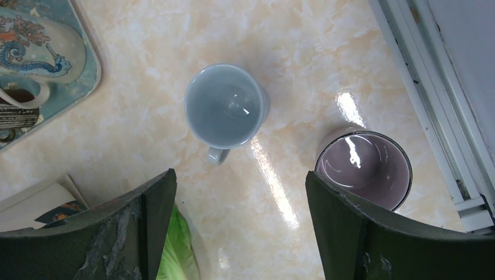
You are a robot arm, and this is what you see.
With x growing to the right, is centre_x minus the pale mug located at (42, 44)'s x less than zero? no
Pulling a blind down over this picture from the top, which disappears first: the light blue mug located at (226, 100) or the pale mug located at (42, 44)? the pale mug
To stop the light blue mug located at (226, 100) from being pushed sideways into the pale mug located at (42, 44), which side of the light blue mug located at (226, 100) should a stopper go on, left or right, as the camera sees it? left
